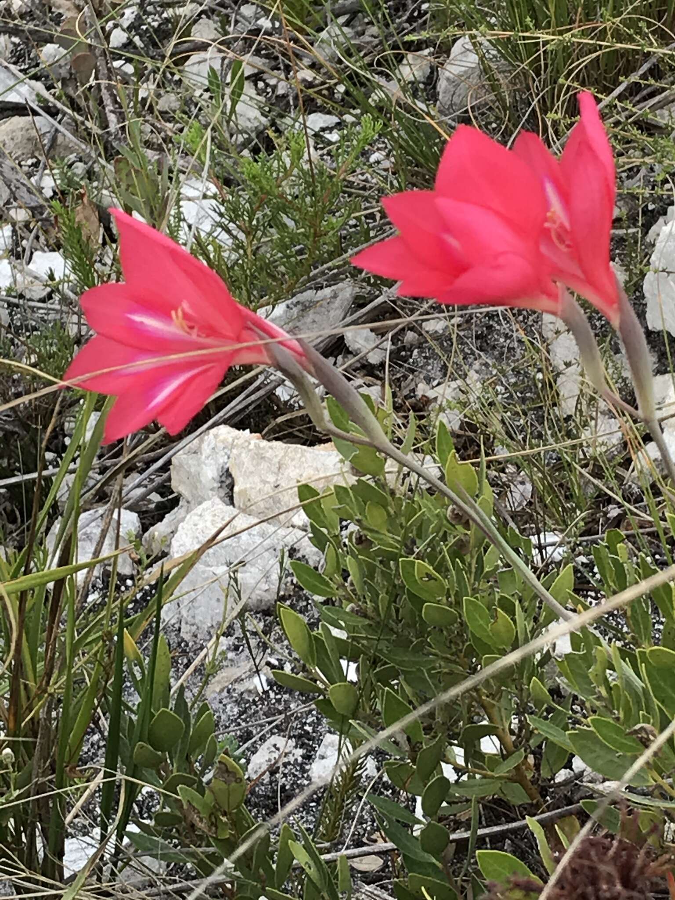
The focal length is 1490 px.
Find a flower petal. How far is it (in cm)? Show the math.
Position in the image: (591, 224)
Opposite edges: (582, 143), (607, 305)
Span in pixels = √((607 - 582)² + (305 - 143)²) = 164 px
Real span ≈ 4.4 cm
Depth = focal length × real span / span in pixels = 1490 × 4.4 / 164 = 40.0 cm
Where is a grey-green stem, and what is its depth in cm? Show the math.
Position in the image: (393, 452)
Opposite edges: (269, 346), (571, 614)
Span in pixels = √((571 - 269)² + (614 - 346)²) = 404 px
Real span ≈ 11.5 cm
Depth = focal length × real span / span in pixels = 1490 × 11.5 / 404 = 42.4 cm
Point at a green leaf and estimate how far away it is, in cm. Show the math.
Position in the image: (604, 757)
Opposite edges: (567, 733), (648, 784)
Span in pixels = √((648 - 567)² + (784 - 733)²) = 96 px
Real span ≈ 3.1 cm
Depth = focal length × real span / span in pixels = 1490 × 3.1 / 96 = 48.1 cm
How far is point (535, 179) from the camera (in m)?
0.40
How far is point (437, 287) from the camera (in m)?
0.40
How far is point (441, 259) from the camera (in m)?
0.40
